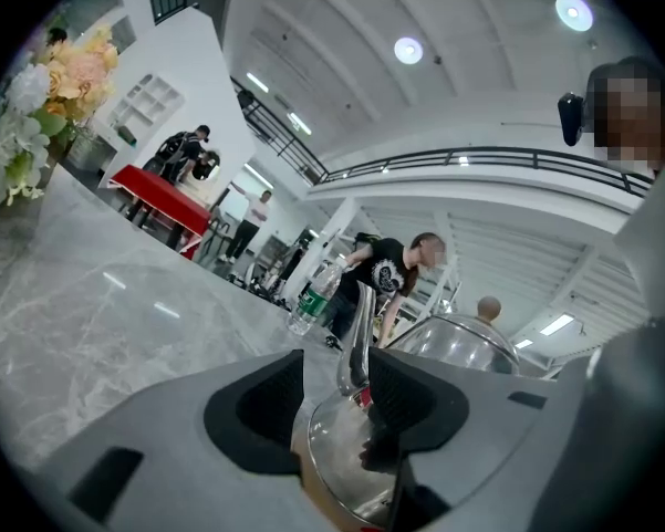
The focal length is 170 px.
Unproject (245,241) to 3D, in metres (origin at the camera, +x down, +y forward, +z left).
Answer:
(-0.496, 3.164, 1.773)

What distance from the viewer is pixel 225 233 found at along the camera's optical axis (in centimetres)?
294.0

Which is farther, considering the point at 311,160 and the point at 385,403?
the point at 311,160

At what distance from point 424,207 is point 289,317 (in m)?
2.322

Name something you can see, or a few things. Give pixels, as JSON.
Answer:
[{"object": "spout", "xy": [359, 340]}]

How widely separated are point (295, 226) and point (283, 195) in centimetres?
112.7

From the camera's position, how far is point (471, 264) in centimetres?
266.6

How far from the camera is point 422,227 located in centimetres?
297.0

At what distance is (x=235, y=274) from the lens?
6.934ft

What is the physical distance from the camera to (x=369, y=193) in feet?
8.742

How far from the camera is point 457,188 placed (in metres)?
1.562

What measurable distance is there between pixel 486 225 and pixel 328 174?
4.608 m

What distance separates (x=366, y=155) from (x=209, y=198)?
470.4 cm

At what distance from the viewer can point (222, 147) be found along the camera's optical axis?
2.283 m

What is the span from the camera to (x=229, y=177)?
2540 millimetres

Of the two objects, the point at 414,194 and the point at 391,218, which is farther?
the point at 391,218

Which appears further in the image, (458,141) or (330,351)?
(458,141)

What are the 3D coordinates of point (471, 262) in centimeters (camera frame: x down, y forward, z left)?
(-6.6, 262.6, -263.2)
